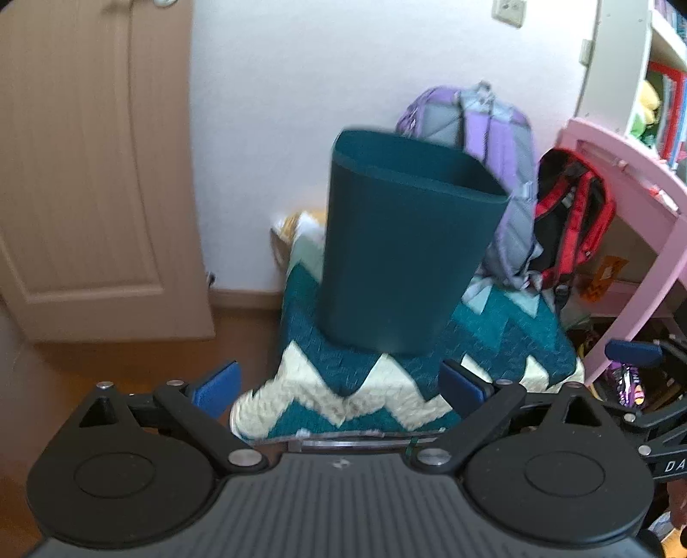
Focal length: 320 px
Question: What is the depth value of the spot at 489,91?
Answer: 562 mm

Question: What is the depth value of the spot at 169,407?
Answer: 76 mm

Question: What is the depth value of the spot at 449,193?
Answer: 301 mm

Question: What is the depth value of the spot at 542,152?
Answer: 719 mm

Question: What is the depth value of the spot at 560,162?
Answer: 630 mm

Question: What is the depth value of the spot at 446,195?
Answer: 302 mm

